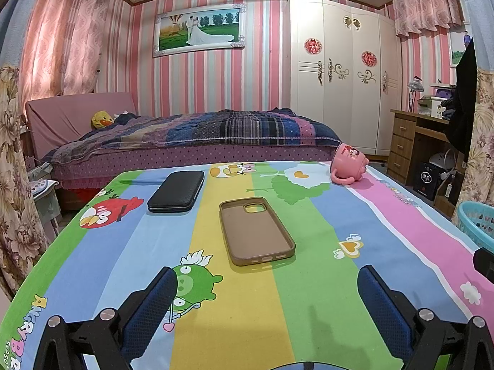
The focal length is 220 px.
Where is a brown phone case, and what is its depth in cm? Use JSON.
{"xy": [257, 236], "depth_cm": 28.1}
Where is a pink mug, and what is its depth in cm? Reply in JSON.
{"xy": [350, 162], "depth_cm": 44.7}
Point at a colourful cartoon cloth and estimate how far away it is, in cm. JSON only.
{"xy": [276, 352], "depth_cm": 14.4}
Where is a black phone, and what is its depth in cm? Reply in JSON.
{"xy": [177, 193], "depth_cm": 37.0}
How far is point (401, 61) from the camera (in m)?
2.112
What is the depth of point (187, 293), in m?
0.195
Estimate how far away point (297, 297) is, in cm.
19.6
